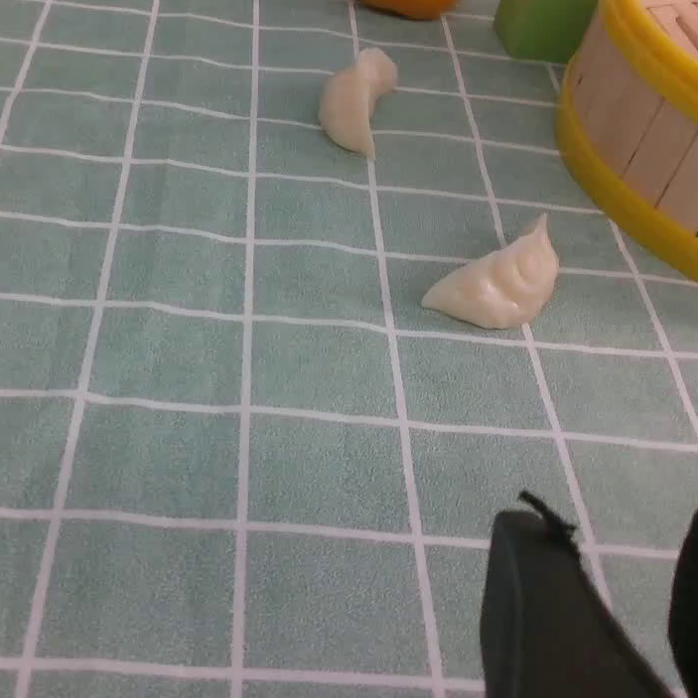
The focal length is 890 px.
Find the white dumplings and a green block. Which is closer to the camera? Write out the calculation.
White dumplings: at (356, 98), depth ≈ 36.5 cm
Green block: at (542, 18), depth ≈ 42.4 cm
Depths: 36.5 < 42.4
Answer: white dumplings
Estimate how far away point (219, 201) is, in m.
0.33
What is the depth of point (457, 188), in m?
0.36
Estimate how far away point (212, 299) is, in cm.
29.3
